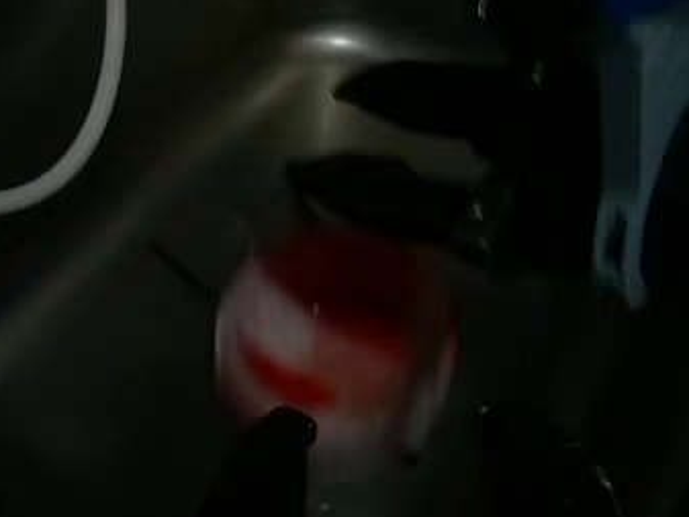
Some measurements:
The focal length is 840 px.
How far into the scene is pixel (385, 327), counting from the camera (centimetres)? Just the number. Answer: 41.9
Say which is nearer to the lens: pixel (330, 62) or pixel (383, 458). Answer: pixel (383, 458)
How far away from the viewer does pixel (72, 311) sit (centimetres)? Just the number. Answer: 48.2
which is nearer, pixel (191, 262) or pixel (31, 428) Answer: pixel (31, 428)
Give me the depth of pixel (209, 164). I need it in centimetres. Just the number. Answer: 56.2
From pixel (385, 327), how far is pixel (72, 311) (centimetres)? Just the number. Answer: 19.3
